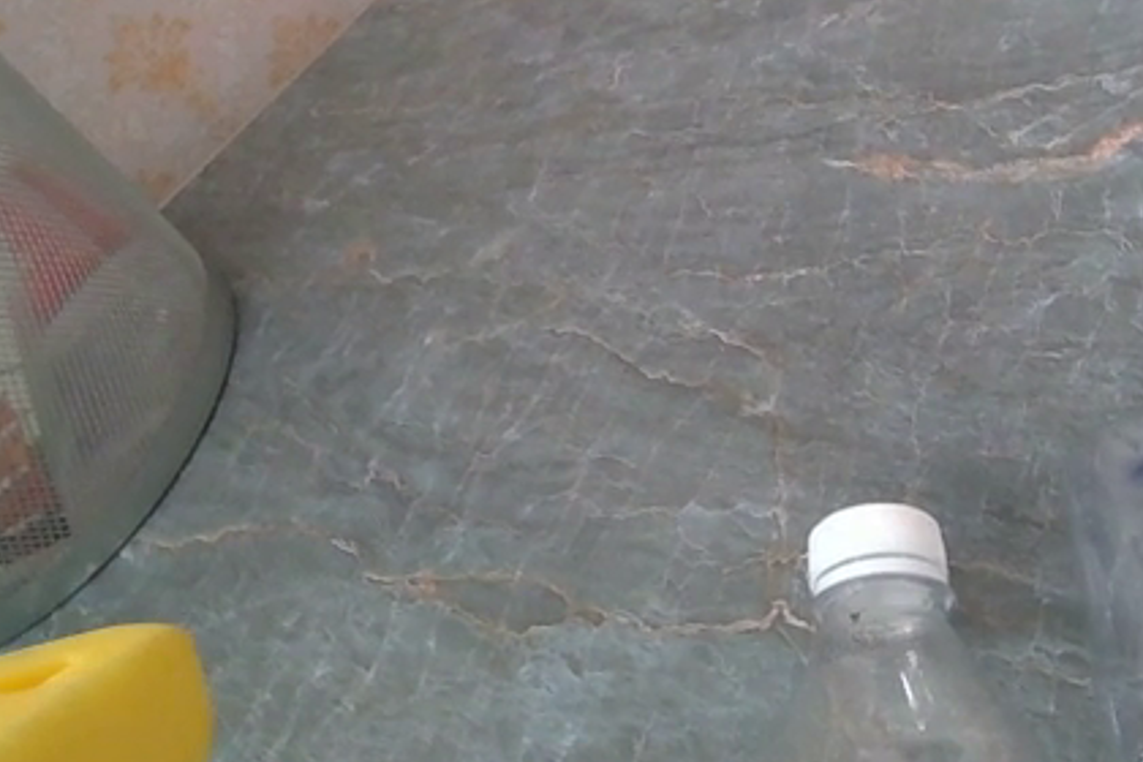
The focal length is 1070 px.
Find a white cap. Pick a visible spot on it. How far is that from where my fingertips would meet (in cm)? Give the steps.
Where the fingertips would meet: pixel (733, 676), depth: about 9.3 cm
White cap: pixel (866, 537), depth: about 23.9 cm
Ahead = object depth - fingertip depth = 23.9 - 9.3 = 14.6 cm
Right of the fingertips: about 3.1 cm
Down from the fingertips: about 2.3 cm
Total distance = sqrt(ahead^2 + right^2 + down^2) = sqrt(14.6^2 + 3.1^2 + 2.3^2) = 15.1 cm
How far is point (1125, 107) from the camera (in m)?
0.351
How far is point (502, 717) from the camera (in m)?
0.301
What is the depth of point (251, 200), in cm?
53.4
